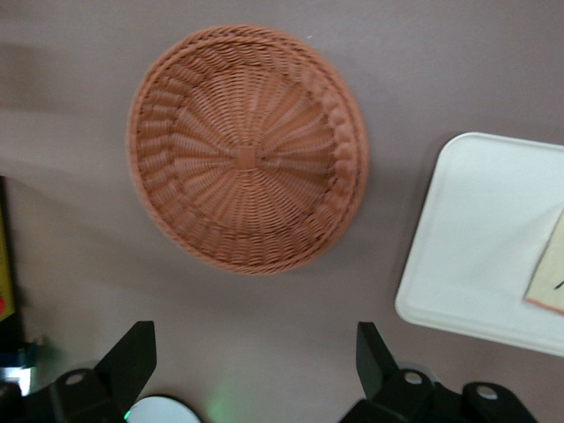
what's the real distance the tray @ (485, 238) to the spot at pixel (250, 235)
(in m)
0.306

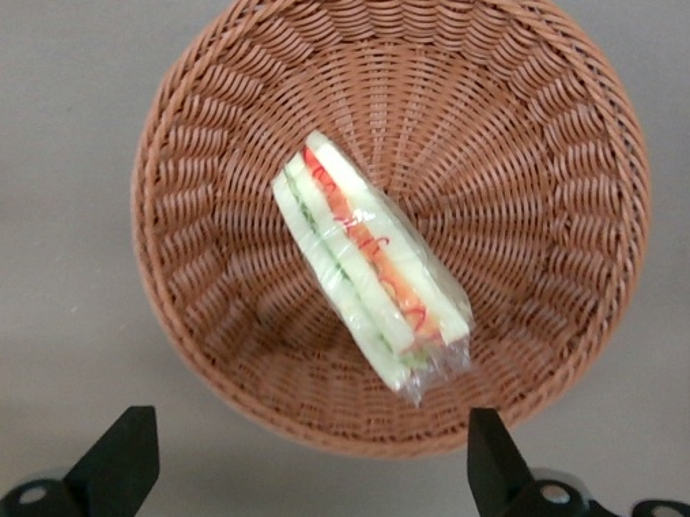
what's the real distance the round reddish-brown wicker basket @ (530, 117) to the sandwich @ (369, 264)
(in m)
0.144

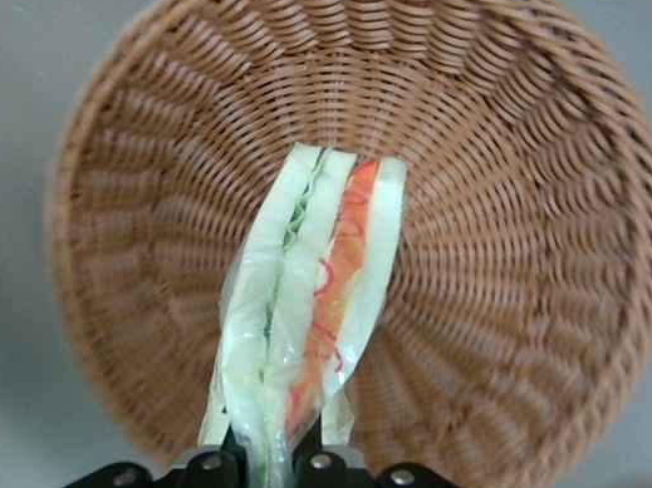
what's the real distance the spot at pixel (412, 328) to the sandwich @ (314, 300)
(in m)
0.140

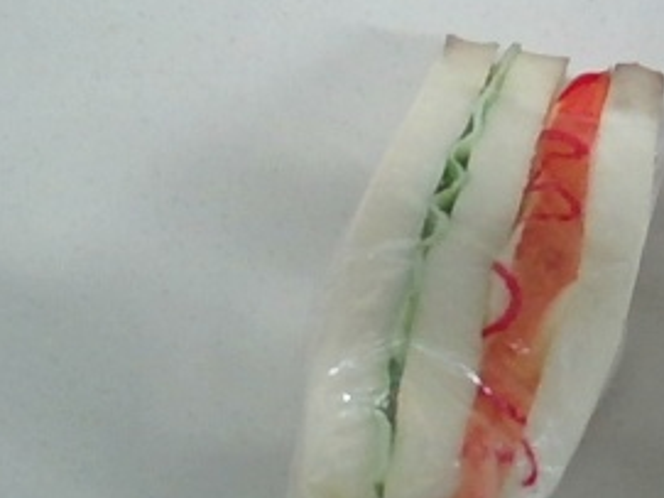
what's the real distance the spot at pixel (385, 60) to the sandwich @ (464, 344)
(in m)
0.088

